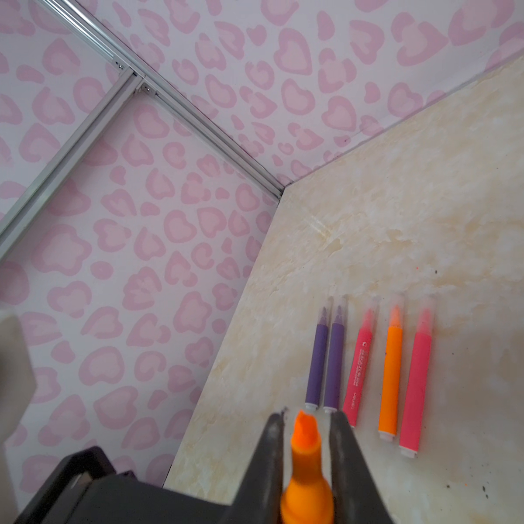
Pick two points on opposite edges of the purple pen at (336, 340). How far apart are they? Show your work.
Real span ~ 13.6 cm
Edges: (330, 412), (340, 297)
Apparent span = sqrt((340 - 330)**2 + (412 - 297)**2) = 115 px
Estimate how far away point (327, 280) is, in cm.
44.6
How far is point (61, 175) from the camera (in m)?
0.52
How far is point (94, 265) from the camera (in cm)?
56.5
